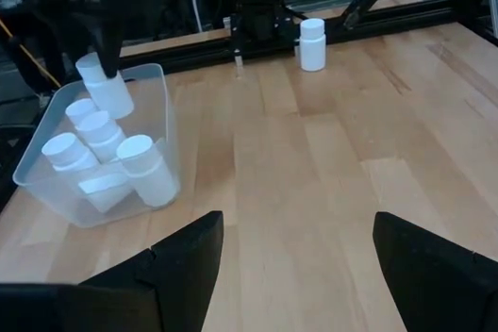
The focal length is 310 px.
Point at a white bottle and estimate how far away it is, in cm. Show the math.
Pixel: (311, 24)
Edge pixels: (300, 44), (325, 44)
Span in pixels = 325 - 300 = 25 px
Physical span: about 3.9 cm
Distance = focal length * physical span / span in pixels = 310 * 3.9 / 25 = 48.4 cm
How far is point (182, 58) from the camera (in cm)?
56.5
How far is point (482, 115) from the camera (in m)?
0.365
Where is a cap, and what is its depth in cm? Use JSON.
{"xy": [90, 67], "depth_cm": 31.8}
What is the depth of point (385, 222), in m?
0.095
